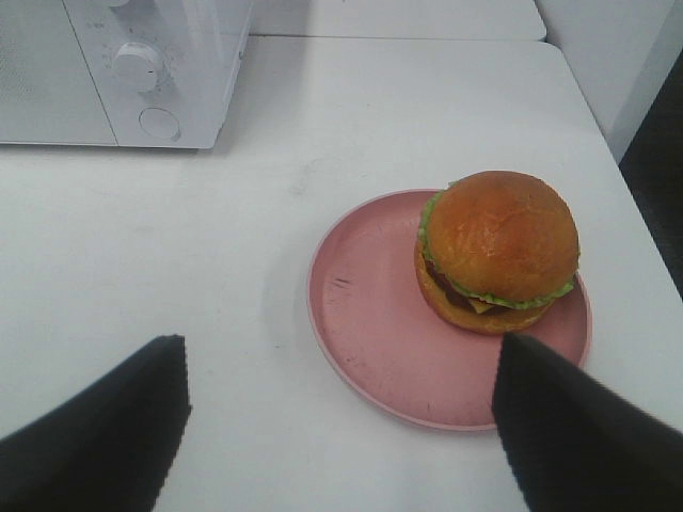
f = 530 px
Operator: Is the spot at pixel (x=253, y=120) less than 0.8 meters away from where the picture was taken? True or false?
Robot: true
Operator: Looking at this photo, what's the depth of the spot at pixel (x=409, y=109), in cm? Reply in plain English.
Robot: The range from the camera to the spot at pixel (x=409, y=109) is 60 centimeters.
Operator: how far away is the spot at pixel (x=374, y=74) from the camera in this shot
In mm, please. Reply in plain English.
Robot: Along the camera's viewing axis, the spot at pixel (x=374, y=74) is 642 millimeters out.
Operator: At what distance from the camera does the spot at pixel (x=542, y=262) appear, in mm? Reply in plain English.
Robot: Measured from the camera, the spot at pixel (x=542, y=262) is 328 millimeters away.
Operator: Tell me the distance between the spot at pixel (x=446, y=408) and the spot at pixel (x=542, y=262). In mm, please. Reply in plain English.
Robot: The Euclidean distance from the spot at pixel (x=446, y=408) to the spot at pixel (x=542, y=262) measures 121 millimeters.
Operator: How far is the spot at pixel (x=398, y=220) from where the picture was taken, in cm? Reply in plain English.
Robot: The spot at pixel (x=398, y=220) appears at a camera distance of 48 centimeters.
